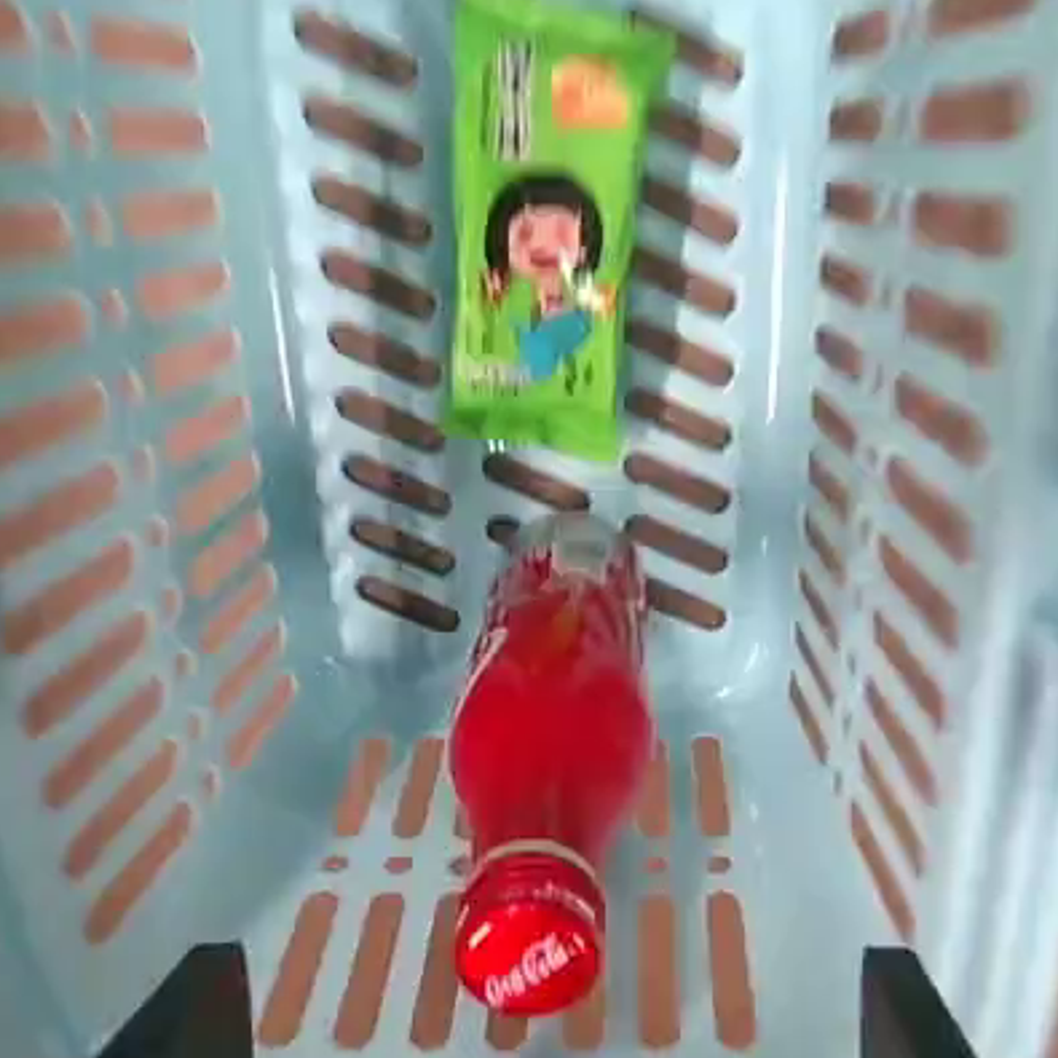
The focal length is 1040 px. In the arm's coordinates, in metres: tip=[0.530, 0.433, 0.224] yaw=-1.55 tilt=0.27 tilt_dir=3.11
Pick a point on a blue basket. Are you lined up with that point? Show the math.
Blue basket: at (4, 480)
Spot straight below the gripper: (595, 615)
Error right in the image: about -0.118 m
Error up in the image: about 0.052 m
Image right, in the arm's axes = (cos(yaw), sin(yaw)) = (cos(-1.55), sin(-1.55)) = (0.021, -1.000)
Image up, in the arm's axes = (-sin(yaw), cos(yaw)) = (1.000, 0.021)
Move = error right * image right + error up * image up = -0.118 * (0.021, -1.000) + 0.052 * (1.000, 0.021) = (0.050, 0.119) m
New position = tip + move = (0.530, 0.433) + (0.050, 0.119) = (0.580, 0.552) m
Length of the move = sqrt(0.050^2 + 0.119^2) = 0.129 m
Lined up (within 0.02 m)? 0.129 >= 0.02, so no
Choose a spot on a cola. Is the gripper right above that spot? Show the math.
Cola: at (542, 753)
Spot straight below the gripper: (595, 615)
Error right in the image: about -0.010 m
Error up in the image: about -0.012 m
Image right, in the arm's axes = (cos(yaw), sin(yaw)) = (cos(-1.55), sin(-1.55)) = (0.021, -1.000)
Image up, in the arm's axes = (-sin(yaw), cos(yaw)) = (1.000, 0.021)
Move = error right * image right + error up * image up = -0.010 * (0.021, -1.000) + (-0.012) * (1.000, 0.021) = (-0.012, 0.010) m
New position = tip + move = (0.530, 0.433) + (-0.012, 0.010) = (0.518, 0.443) m
Length of the move = sqrt((-0.012)^2 + 0.010^2) = 0.016 m
Lined up (within 0.02 m)? 0.016 < 0.02, so yes
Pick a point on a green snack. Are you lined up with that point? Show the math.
Green snack: at (542, 215)
Spot straight below the gripper: (595, 615)
Error right in the image: about -0.015 m
Error up in the image: about 0.098 m
Image right, in the arm's axes = (cos(yaw), sin(yaw)) = (cos(-1.55), sin(-1.55)) = (0.021, -1.000)
Image up, in the arm's axes = (-sin(yaw), cos(yaw)) = (1.000, 0.021)
Move = error right * image right + error up * image up = -0.015 * (0.021, -1.000) + 0.098 * (1.000, 0.021) = (0.098, 0.017) m
New position = tip + move = (0.530, 0.433) + (0.098, 0.017) = (0.628, 0.450) m
Length of the move = sqrt(0.098^2 + 0.017^2) = 0.099 m
Lined up (within 0.02 m)? 0.099 >= 0.02, so no
